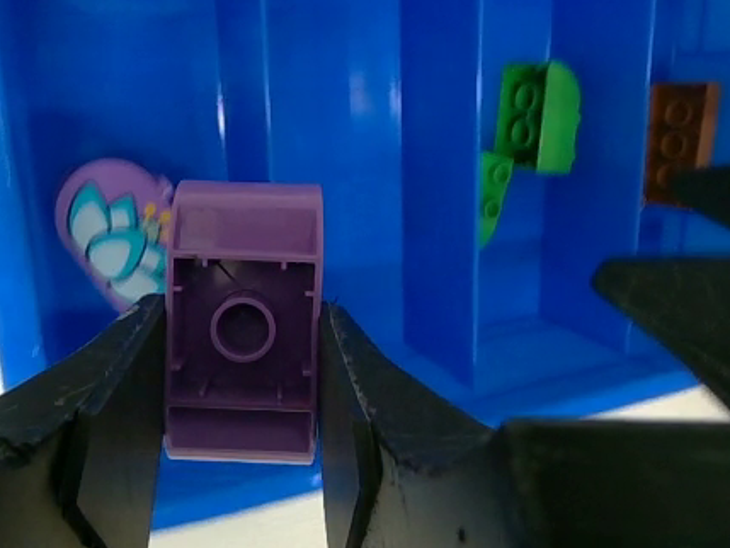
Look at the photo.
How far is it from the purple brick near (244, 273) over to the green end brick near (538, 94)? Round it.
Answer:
Best guess: 21 centimeters.
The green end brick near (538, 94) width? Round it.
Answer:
I'd estimate 3 centimeters.
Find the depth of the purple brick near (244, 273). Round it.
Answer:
It's about 14 centimeters away.
